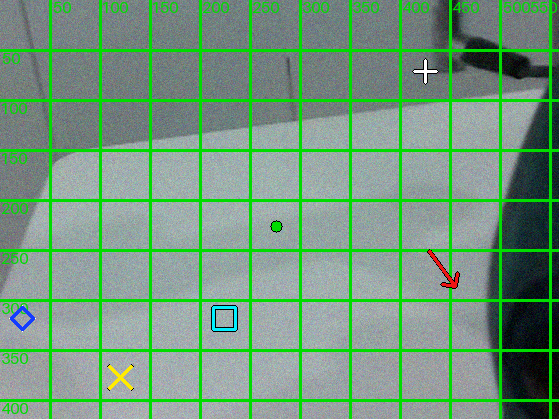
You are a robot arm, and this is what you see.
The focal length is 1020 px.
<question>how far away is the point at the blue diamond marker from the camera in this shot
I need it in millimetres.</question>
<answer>It's 511 mm away.</answer>
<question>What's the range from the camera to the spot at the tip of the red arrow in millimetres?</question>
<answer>I'd estimate 510 mm.</answer>
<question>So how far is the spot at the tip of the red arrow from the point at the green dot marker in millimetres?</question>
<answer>They're about 122 mm apart.</answer>
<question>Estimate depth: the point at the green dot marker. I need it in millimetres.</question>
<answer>It's roughly 589 mm from the lens.</answer>
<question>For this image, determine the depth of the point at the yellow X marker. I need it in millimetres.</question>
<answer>The camera is 455 mm from the point at the yellow X marker.</answer>
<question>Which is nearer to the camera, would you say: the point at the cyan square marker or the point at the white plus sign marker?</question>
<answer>I'd say the point at the cyan square marker.</answer>
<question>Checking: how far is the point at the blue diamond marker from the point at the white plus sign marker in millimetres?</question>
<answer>roughly 969 mm</answer>
